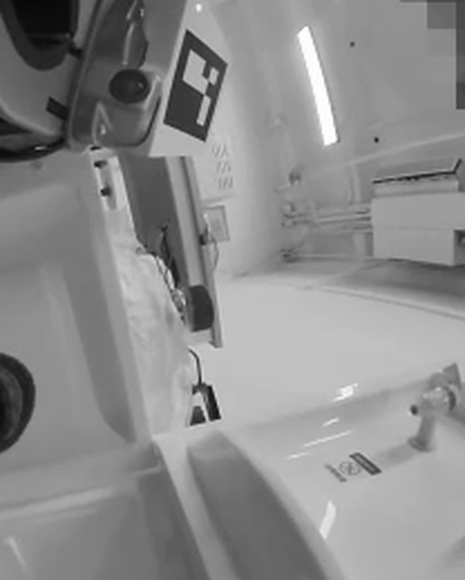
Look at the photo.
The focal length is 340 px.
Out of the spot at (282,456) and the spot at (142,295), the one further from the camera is the spot at (142,295).
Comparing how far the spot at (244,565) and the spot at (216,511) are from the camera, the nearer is the spot at (244,565).
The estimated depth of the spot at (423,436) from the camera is 188 millimetres.
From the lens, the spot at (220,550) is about 114 millimetres away.
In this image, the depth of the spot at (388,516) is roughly 146 millimetres.
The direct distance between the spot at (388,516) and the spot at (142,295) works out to 196 millimetres.
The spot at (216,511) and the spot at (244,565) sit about 31 millimetres from each other.
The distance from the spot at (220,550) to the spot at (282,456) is 80 millimetres.
